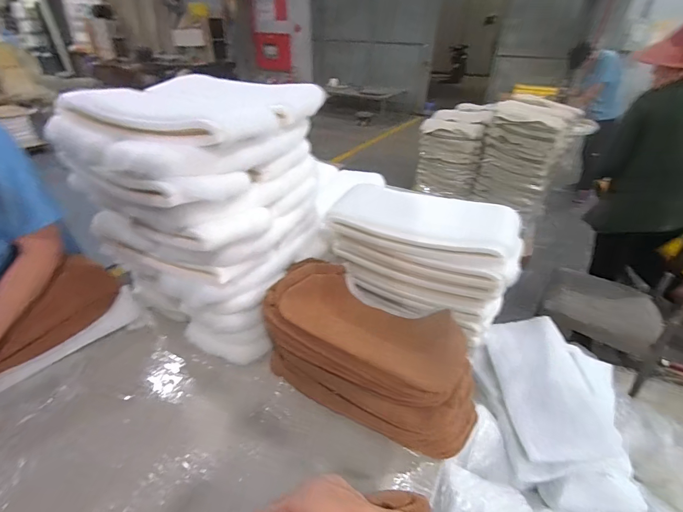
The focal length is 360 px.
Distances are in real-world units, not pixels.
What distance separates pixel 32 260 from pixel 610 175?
7.318 ft

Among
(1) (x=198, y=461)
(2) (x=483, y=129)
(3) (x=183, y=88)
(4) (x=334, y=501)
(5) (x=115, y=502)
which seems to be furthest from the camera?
(2) (x=483, y=129)

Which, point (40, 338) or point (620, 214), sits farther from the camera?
point (620, 214)

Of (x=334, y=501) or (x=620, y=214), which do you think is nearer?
(x=334, y=501)

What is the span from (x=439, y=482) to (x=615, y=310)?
3.884ft

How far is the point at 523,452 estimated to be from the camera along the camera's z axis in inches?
42.40

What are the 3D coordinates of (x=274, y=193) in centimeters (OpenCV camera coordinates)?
(-16.2, -15.2, 86.6)

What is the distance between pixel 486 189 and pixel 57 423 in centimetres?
262.1

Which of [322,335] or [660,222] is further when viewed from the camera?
[660,222]

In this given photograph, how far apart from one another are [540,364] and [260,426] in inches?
37.66

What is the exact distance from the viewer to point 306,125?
0.920 metres

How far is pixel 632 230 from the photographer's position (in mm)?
1719

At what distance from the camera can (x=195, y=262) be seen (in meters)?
0.781

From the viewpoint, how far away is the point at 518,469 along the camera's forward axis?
106.9cm

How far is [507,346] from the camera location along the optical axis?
1373mm

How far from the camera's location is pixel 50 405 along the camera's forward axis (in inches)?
32.60

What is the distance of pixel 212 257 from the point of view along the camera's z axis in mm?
748

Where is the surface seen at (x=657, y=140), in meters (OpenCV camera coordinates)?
(1.284, -0.471, 1.445)

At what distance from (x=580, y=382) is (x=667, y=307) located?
0.974m

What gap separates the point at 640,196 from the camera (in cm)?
161.4

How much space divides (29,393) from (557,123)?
286.9cm

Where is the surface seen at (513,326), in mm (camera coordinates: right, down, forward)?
(710, 293, 1471)

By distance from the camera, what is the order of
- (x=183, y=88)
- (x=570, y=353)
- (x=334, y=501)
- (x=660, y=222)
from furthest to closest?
(x=660, y=222) → (x=570, y=353) → (x=183, y=88) → (x=334, y=501)
